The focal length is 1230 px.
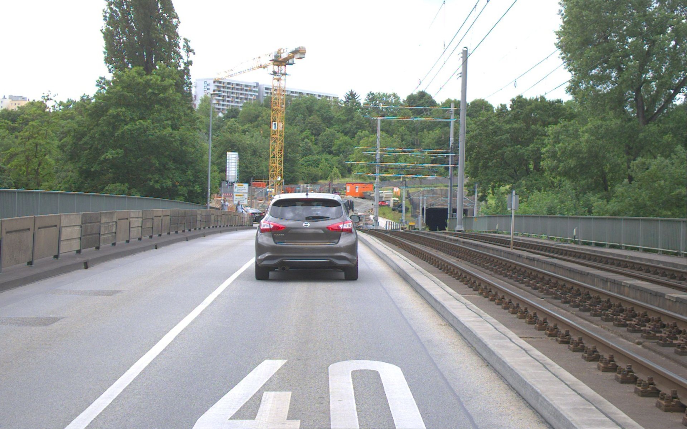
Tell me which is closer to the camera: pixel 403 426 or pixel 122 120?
pixel 403 426

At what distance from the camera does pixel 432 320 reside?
47.5ft

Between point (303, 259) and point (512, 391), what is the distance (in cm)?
1070

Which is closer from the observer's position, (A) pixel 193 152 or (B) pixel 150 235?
(B) pixel 150 235

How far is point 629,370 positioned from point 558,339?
9.70 ft

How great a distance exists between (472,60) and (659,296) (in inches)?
2471

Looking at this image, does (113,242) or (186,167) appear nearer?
(113,242)

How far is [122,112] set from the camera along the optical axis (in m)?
77.6

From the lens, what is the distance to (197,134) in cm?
7868

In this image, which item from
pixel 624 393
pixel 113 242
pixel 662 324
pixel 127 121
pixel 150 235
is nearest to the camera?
pixel 624 393

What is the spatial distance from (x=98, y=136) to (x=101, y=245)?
54433mm

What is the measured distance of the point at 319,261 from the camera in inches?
783

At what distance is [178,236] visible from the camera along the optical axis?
126 feet

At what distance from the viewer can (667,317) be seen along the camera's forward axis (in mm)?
15087

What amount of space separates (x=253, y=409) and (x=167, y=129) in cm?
6970

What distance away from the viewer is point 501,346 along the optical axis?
36.4 ft

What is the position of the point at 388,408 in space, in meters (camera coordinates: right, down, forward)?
(0.33, 1.38, 8.60)

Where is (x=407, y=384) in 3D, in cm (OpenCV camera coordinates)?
(52, 136, 961)

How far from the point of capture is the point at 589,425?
7.24 metres

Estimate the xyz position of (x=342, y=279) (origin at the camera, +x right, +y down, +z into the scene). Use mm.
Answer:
(17, 1193, 21198)

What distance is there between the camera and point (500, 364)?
34.8ft

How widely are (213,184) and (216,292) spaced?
6218 centimetres

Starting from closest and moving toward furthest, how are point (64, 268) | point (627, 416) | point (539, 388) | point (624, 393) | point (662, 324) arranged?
point (627, 416) < point (539, 388) < point (624, 393) < point (662, 324) < point (64, 268)
